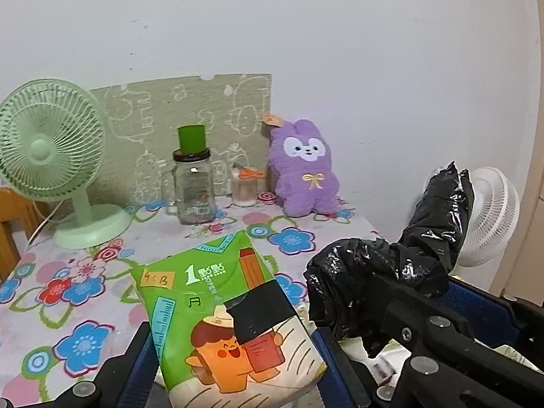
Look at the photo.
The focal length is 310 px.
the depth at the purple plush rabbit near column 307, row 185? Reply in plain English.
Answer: About 59.7 cm from the camera.
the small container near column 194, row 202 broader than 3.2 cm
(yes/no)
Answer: yes
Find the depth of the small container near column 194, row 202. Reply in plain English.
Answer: It's roughly 57.7 cm from the lens.
